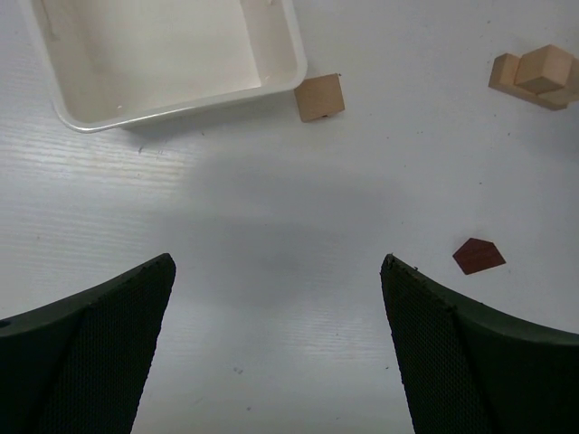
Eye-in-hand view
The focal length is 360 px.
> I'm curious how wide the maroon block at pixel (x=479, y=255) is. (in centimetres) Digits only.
3.9
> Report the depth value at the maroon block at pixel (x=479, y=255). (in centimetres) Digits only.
35.7
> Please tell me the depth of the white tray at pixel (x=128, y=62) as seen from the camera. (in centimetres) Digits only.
27.1
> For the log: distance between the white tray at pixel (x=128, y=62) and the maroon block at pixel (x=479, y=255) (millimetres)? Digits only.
364
